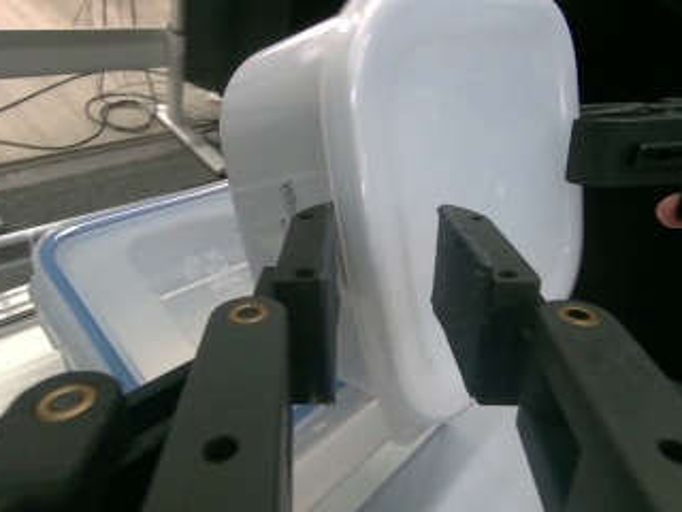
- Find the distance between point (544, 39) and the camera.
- Its depth is about 19.1 cm.
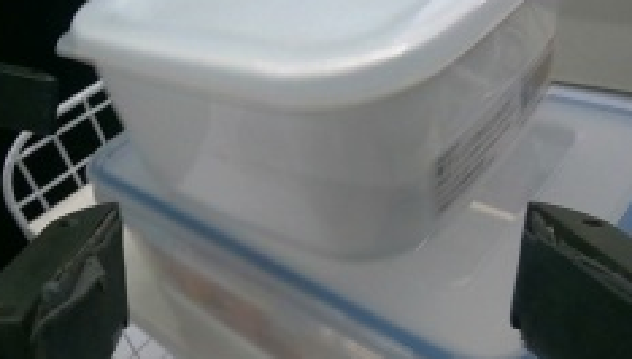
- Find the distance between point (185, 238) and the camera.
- Its depth is about 19.7 cm.
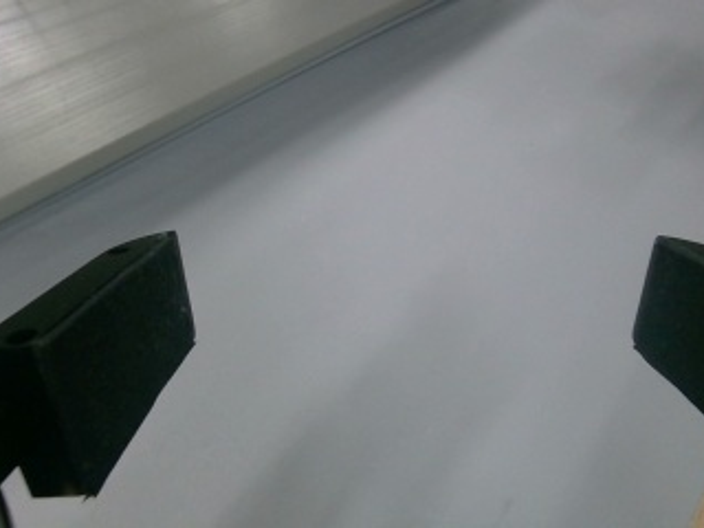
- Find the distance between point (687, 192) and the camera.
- Its depth is about 22.2 cm.
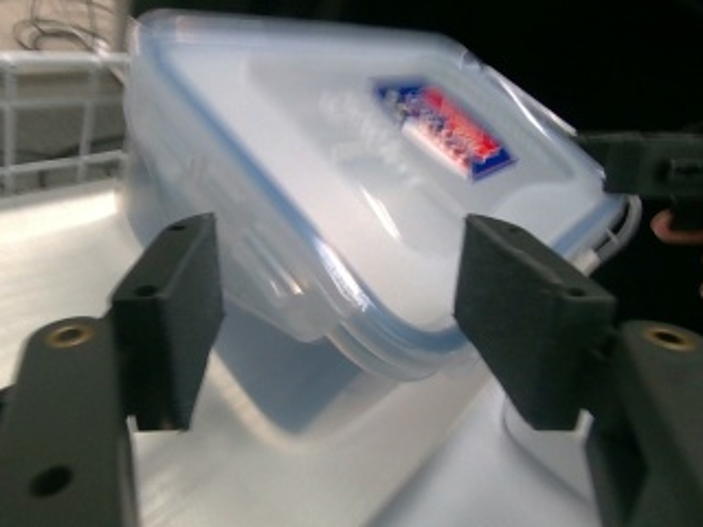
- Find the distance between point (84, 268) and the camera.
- Its depth is about 15.0 cm.
